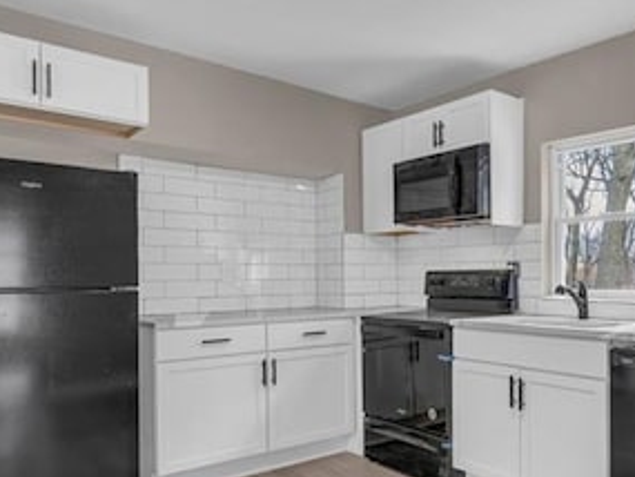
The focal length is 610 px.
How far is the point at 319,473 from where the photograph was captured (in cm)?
354

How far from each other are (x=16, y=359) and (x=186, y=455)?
0.97 m

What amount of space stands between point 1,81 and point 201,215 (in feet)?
4.75

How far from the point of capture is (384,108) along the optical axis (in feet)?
15.1

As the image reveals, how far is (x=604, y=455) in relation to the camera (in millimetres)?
2373

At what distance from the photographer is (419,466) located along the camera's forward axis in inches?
131

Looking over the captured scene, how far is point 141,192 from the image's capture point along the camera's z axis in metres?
3.88

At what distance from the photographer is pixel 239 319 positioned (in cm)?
355

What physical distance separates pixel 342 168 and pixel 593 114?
1.78 metres

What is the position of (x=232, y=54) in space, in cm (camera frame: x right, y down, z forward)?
(-45, -105, 366)

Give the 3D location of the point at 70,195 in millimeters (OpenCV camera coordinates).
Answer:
(-1068, -189, 2972)

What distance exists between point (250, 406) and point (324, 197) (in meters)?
1.70

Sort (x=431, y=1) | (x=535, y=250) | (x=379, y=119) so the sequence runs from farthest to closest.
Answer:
(x=379, y=119)
(x=535, y=250)
(x=431, y=1)

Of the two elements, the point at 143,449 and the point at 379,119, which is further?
the point at 379,119

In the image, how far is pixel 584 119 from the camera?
10.6ft

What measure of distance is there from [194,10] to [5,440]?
2.09m

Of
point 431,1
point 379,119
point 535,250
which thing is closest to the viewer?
point 431,1

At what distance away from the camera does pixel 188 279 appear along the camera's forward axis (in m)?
4.05

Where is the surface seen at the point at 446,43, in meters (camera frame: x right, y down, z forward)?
(0.74, -1.08, 3.35)

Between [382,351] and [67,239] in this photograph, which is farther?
[382,351]

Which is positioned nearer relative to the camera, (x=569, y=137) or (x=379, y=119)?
(x=569, y=137)

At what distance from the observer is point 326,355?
12.4 feet

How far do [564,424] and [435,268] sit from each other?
176 cm
